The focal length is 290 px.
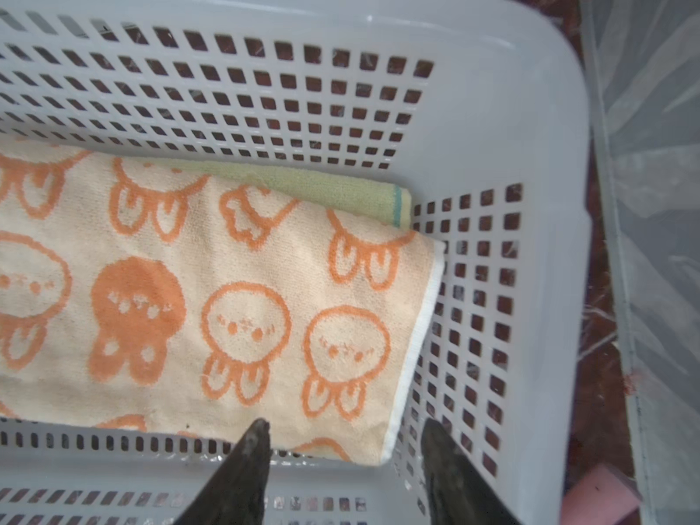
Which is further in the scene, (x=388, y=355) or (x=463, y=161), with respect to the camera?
(x=388, y=355)

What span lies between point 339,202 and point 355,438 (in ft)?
0.43

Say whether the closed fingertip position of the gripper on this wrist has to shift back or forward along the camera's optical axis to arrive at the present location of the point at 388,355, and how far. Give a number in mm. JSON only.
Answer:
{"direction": "forward", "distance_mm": 71}

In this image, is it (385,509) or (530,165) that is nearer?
(530,165)

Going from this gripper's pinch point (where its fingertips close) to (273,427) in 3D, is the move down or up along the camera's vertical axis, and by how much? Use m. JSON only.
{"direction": "down", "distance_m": 0.040}

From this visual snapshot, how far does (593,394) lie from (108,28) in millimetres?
337

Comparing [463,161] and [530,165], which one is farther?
[463,161]

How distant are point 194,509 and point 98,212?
15.2 centimetres

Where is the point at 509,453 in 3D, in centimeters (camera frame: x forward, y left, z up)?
(11.0, -5.9, -6.6)

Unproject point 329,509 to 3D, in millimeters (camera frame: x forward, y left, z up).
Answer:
(185, 13, -145)

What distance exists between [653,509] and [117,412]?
0.41 metres

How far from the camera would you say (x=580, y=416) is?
0.729 feet

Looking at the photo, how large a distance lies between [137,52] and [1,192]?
0.346 feet

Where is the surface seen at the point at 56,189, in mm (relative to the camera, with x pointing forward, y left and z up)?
(146, 149, 35)

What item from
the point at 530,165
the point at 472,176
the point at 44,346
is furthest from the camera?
the point at 44,346

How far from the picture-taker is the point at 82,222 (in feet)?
0.49

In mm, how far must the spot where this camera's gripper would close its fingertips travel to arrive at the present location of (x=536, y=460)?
73

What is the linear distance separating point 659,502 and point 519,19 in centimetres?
35.8

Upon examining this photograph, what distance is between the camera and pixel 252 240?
0.16 meters

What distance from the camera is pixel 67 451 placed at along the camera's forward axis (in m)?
0.19

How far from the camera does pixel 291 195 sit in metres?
0.17

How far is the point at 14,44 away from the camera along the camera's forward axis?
111 mm

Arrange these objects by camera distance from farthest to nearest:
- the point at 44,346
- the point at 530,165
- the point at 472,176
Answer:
the point at 44,346 → the point at 472,176 → the point at 530,165

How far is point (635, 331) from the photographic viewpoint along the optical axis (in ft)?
0.87

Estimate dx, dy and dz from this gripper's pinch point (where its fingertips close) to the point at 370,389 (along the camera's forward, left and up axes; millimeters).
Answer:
(77, -15, -18)

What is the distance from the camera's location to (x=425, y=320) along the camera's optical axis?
0.510 feet

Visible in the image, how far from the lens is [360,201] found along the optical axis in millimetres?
173
